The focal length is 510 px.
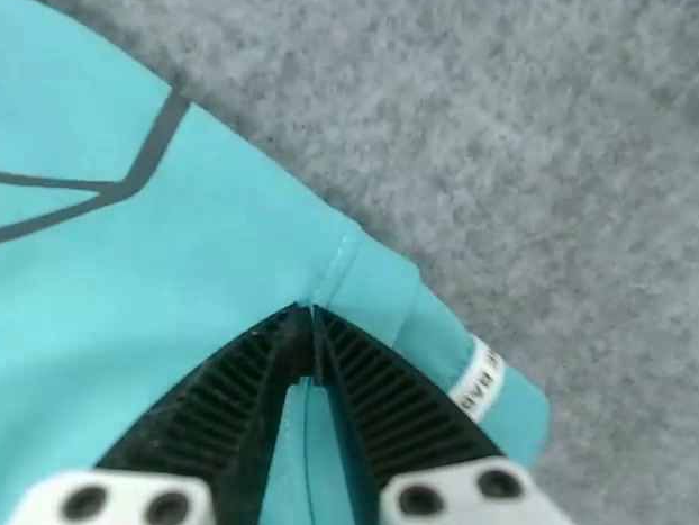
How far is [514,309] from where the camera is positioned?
0.467 feet

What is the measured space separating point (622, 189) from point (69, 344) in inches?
5.71

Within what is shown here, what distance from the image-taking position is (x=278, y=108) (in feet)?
0.384

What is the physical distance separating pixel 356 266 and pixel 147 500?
0.069 metres

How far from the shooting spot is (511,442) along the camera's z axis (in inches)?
5.56

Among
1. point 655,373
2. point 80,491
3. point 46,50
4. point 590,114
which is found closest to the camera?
point 80,491

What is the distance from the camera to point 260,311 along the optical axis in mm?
126

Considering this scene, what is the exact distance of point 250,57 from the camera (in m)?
0.113

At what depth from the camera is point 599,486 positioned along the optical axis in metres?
0.167

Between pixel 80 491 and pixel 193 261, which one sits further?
pixel 193 261

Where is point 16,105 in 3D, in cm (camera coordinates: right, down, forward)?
(-7.2, -3.4, 10.9)

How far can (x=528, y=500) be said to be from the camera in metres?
0.074

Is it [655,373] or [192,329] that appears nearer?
[192,329]

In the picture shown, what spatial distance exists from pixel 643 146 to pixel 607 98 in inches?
0.67

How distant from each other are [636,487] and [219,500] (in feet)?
0.499

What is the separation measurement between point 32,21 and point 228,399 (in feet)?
0.291

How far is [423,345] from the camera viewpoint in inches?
5.16

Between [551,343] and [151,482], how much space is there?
11.3 cm

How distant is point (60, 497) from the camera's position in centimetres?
7.2

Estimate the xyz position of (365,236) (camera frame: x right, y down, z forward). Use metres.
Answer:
(0.004, -0.006, 0.124)

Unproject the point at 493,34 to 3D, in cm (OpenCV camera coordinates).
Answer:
(3.4, -5.4, 12.0)

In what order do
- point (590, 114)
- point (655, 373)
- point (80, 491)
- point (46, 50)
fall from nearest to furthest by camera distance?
point (80, 491), point (46, 50), point (590, 114), point (655, 373)
